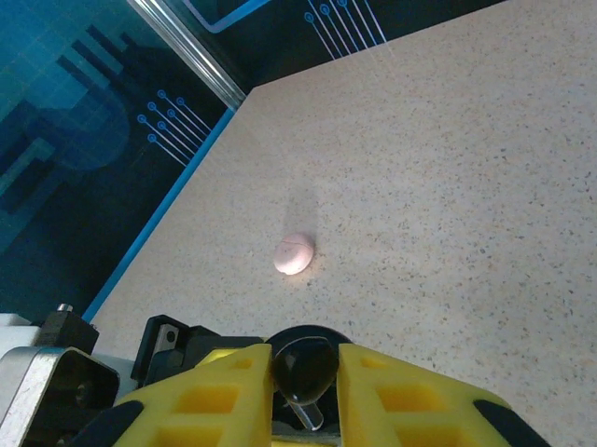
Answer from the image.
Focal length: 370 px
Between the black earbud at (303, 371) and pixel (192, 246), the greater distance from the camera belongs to pixel (192, 246).
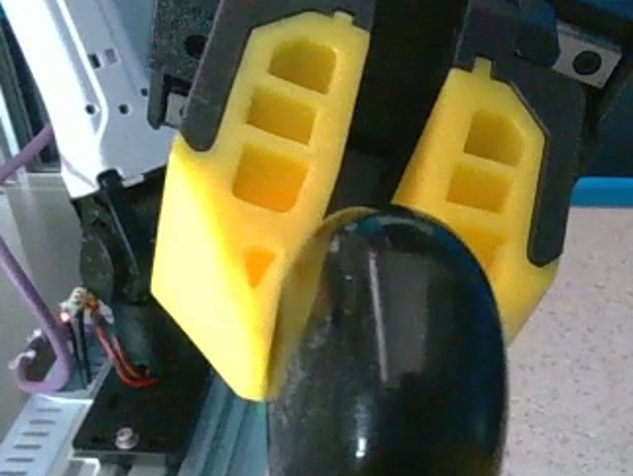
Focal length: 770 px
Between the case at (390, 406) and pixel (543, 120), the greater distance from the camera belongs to pixel (543, 120).
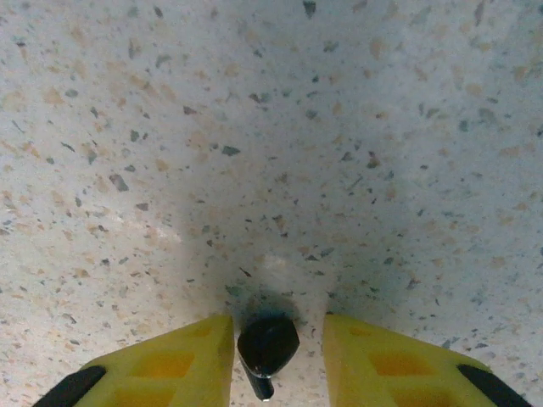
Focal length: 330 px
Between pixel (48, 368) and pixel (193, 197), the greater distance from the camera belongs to pixel (48, 368).
